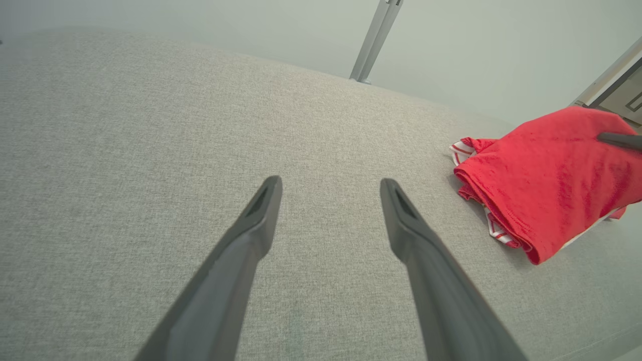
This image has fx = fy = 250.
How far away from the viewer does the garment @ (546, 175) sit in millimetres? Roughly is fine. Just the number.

285

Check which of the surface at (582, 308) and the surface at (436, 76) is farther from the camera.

surface at (436, 76)

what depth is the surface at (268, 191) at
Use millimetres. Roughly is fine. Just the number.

94

